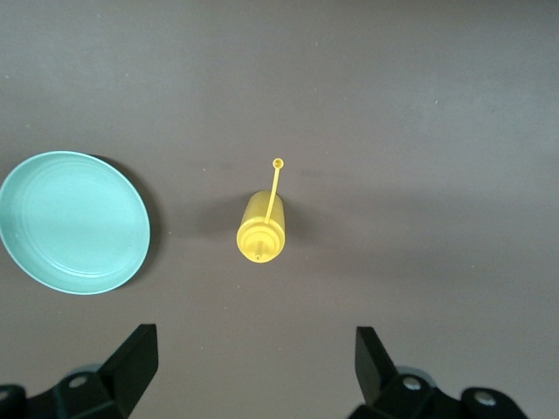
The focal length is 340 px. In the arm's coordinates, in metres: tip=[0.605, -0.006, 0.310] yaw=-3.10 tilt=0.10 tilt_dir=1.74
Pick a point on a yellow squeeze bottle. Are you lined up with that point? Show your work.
Yellow squeeze bottle: pixel (260, 235)
Spot straight below the gripper: (266, 237)
Gap right in the image ≈ -0.005 m
Gap up in the image ≈ 0.002 m
Image right, in the arm's axes = (cos(yaw), sin(yaw)) = (cos(-3.10), sin(-3.10)) = (-0.999, -0.042)
Image up, in the arm's axes = (-sin(yaw), cos(yaw)) = (0.042, -0.999)
Move = gap right · image right + gap up · image up = -0.005 · (-0.999, -0.042) + 0.002 · (0.042, -0.999) = (0.005, -0.002) m
Goal = tip + move = (0.605, -0.006) + (0.005, -0.002) = (0.610, -0.008) m
Length of the move = √(0.005² + (-0.002)²) = 0.005 m
Lined up (within 0.02 m)? 0.005 < 0.02, so yes
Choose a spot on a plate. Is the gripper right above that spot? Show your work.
Plate: pixel (74, 222)
Spot straight below the gripper: (266, 237)
Gap right in the image ≈ -0.268 m
Gap up in the image ≈ -0.018 m (as if seen from straight overhead; perspective puts the point's pixel above the landing spot)
Image right, in the arm's axes = (cos(yaw), sin(yaw)) = (cos(-3.10), sin(-3.10)) = (-0.999, -0.042)
Image up, in the arm's axes = (-sin(yaw), cos(yaw)) = (0.042, -0.999)
Move = gap right · image right + gap up · image up = -0.268 · (-0.999, -0.042) + (-0.018) · (0.042, -0.999) = (0.267, 0.029) m
Goal = tip + move = (0.605, -0.006) + (0.267, 0.029) = (0.872, 0.023) m
Length of the move = √(0.267² + 0.029²) = 0.269 m
Lined up (within 0.02 m)? 0.269 ≥ 0.02, so no
